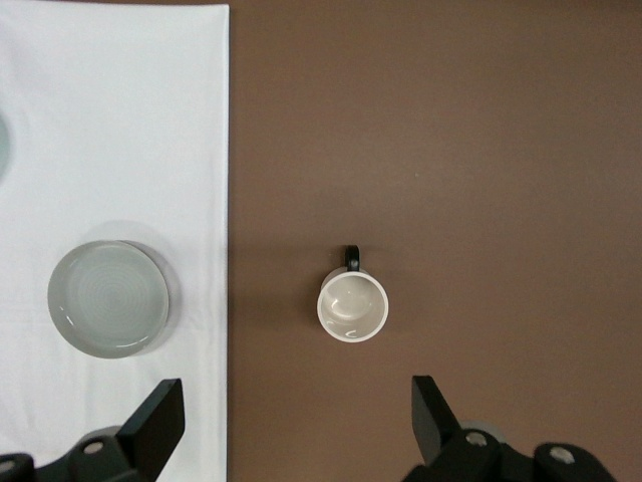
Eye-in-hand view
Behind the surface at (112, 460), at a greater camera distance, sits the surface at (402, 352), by 0.505 m.
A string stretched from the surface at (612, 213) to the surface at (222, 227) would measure 0.588 m.
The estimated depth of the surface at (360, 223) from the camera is 0.585 m.
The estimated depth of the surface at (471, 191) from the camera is 0.578 m.
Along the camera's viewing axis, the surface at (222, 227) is 0.586 m out.
